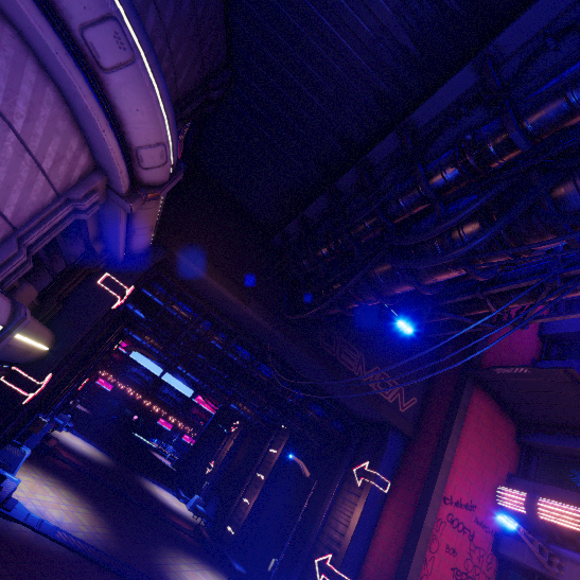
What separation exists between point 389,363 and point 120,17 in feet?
50.0

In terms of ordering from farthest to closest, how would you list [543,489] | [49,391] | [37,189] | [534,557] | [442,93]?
1. [49,391]
2. [543,489]
3. [534,557]
4. [442,93]
5. [37,189]

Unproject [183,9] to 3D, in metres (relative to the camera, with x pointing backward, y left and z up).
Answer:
(-7.08, 2.23, 5.89)

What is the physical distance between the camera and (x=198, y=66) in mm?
8215

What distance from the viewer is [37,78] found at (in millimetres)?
5320

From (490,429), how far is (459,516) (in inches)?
156

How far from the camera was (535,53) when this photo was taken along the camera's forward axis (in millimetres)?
5913

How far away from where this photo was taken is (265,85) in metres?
9.36

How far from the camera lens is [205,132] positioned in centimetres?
1197

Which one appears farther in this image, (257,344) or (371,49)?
(257,344)

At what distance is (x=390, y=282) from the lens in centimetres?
971

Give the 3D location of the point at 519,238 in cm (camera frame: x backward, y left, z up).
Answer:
(-669, -444, 101)

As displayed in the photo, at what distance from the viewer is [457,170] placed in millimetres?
7199

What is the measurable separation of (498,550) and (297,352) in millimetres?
11098

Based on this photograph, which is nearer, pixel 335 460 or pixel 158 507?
pixel 335 460

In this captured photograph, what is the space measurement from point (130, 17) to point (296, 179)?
6.75 meters

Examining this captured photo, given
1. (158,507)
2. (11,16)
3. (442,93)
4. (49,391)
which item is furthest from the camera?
(158,507)

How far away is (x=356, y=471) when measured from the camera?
15.9 meters

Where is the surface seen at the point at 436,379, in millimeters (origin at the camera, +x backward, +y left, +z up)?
(-16852, -7182, -4393)

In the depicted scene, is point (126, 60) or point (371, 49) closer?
point (126, 60)

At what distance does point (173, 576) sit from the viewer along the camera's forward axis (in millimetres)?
13024

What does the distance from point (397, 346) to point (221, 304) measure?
872cm

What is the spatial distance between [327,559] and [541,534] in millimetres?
8327
